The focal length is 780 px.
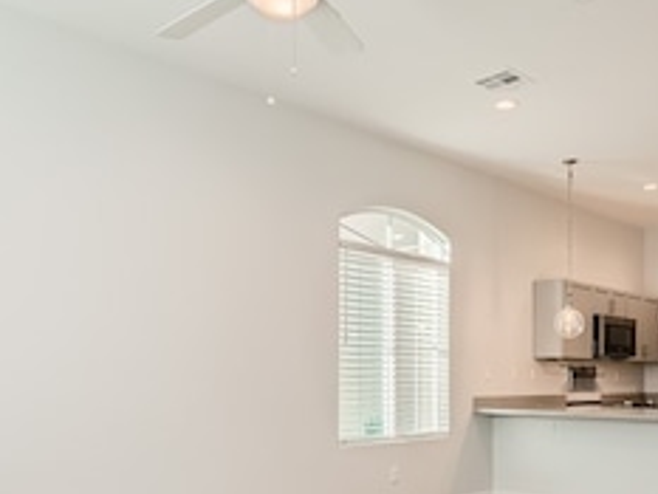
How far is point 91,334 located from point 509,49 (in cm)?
288

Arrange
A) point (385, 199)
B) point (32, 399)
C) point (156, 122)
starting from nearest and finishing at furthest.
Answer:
point (32, 399), point (156, 122), point (385, 199)

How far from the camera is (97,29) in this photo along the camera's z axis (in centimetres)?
459

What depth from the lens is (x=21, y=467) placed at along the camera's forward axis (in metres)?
4.04

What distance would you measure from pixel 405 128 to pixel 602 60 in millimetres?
1717

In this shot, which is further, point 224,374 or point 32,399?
point 224,374

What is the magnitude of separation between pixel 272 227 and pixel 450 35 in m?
1.76

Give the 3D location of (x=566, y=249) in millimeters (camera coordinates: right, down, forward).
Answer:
(2548, 73, 8257)

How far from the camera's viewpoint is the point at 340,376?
5.75 meters

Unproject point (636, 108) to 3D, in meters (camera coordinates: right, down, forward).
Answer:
(2.17, -0.93, 5.54)

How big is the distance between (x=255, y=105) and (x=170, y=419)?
7.17 feet

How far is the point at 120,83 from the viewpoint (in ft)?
15.7

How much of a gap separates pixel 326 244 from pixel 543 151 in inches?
83.2

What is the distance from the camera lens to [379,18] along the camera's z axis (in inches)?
169

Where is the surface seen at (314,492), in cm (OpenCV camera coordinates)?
(-10, 178, 539)

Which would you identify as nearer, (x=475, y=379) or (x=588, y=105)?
(x=588, y=105)

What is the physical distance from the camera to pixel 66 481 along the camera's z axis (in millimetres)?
4179

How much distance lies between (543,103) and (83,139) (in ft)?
9.86

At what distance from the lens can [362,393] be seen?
19.5 feet

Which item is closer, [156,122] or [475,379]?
[156,122]

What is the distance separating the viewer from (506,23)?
4.34 meters

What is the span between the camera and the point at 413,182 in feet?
21.6

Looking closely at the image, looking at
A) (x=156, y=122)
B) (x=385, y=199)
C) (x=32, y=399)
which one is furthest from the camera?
(x=385, y=199)
